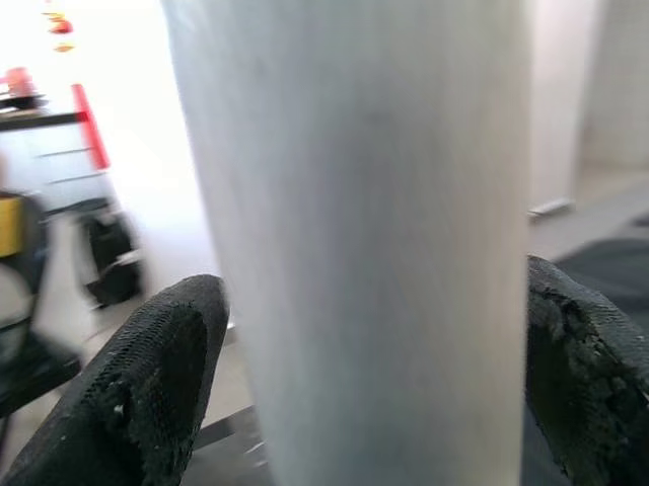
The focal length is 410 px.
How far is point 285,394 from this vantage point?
6.5 centimetres

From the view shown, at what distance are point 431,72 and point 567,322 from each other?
0.153ft

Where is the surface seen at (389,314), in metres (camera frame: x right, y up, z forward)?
(0.009, -0.010, 0.055)

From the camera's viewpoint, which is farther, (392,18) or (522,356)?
(522,356)

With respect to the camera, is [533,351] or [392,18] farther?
[533,351]

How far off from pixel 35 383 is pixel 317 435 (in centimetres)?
97.3

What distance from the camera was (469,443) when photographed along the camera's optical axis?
6.4 cm

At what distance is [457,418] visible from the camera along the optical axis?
0.062 metres

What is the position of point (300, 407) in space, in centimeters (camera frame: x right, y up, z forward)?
(-0.4, -2.7, 6.4)

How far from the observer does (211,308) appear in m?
0.082

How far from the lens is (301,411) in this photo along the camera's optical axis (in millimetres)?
64

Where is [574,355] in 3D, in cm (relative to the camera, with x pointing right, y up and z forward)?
(4.0, -1.9, 6.5)

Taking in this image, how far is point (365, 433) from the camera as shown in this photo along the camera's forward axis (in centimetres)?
6.1

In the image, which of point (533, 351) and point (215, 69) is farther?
point (533, 351)

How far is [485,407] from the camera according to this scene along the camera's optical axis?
63 mm

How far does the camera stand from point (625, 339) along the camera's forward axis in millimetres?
60

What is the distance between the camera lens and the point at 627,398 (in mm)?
58
